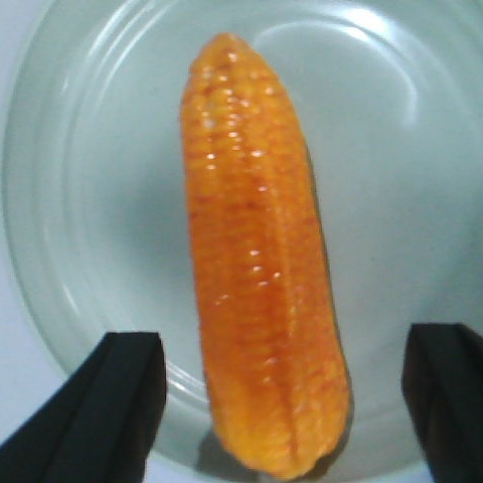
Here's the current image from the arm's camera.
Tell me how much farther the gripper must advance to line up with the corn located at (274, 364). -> Roughly 1.5 centimeters
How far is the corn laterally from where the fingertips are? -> Left by 0.3 centimeters
